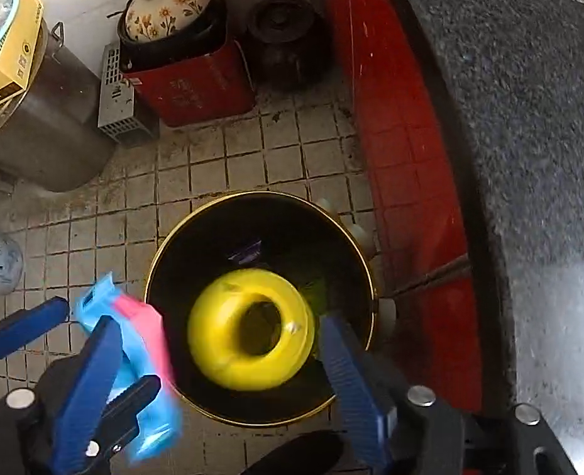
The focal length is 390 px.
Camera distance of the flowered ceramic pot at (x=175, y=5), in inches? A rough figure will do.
I'd say 27 inches.
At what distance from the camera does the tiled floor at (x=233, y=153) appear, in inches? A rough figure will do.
Maybe 38 inches.
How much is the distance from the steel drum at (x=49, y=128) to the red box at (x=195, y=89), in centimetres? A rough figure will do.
My estimate is 37 centimetres.
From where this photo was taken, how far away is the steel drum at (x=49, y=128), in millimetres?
769 millimetres, roughly.
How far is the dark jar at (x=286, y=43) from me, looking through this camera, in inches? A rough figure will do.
Around 31 inches.
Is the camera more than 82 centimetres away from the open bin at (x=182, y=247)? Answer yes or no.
no
